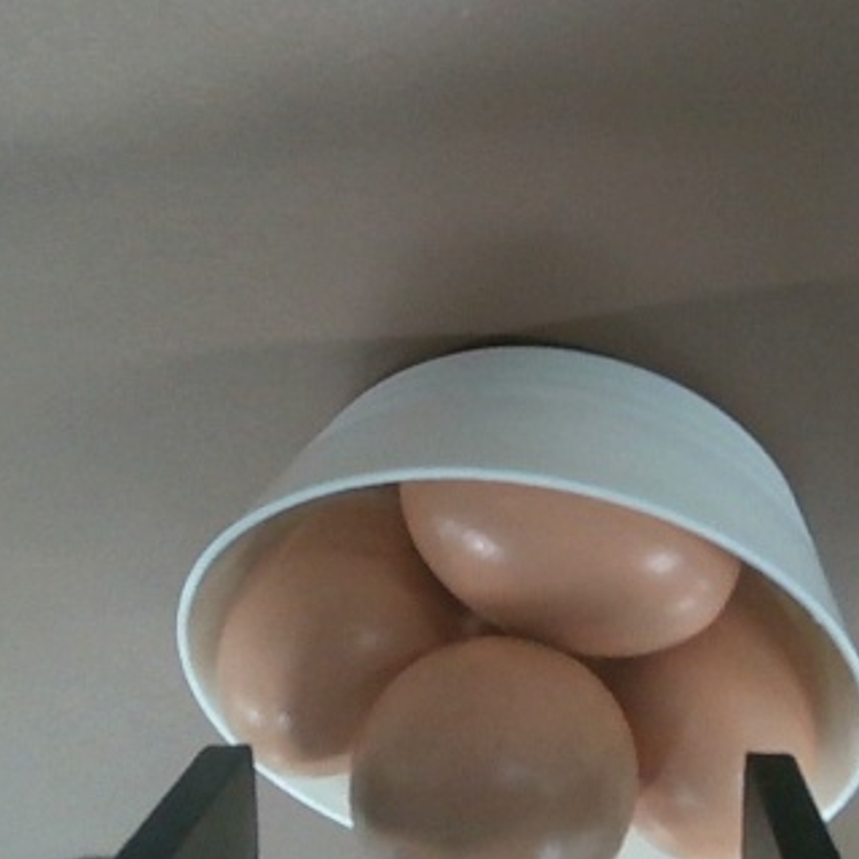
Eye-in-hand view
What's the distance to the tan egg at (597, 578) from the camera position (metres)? 0.16 meters.
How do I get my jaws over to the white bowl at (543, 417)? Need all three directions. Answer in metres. 0.01 meters right, 0.06 meters up, 0.00 meters back.
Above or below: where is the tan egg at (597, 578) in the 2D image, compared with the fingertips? Above.
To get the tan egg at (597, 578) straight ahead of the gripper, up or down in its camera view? Up.
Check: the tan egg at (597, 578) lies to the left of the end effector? No.
